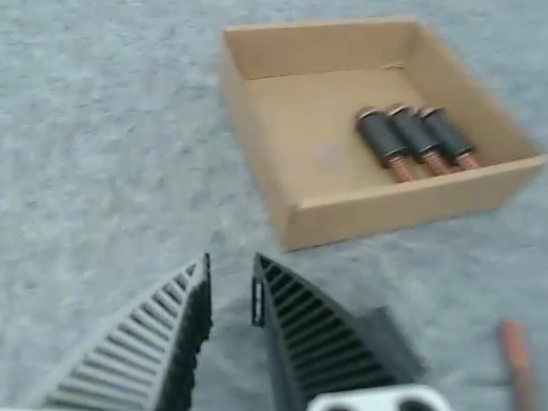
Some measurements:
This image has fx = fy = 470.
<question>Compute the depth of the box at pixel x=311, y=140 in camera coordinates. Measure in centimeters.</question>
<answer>Around 27.2 centimeters.</answer>
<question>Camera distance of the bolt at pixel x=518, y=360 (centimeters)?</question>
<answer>It's roughly 20.1 centimeters from the lens.</answer>
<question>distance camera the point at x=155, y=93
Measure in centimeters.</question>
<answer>Depth: 27.6 centimeters.</answer>
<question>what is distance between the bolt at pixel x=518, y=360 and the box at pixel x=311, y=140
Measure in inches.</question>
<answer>Close to 5.8 inches.</answer>
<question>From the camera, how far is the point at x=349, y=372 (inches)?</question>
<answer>I'd estimate 3.4 inches.</answer>
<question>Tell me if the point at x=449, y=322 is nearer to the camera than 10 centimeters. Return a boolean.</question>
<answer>False</answer>
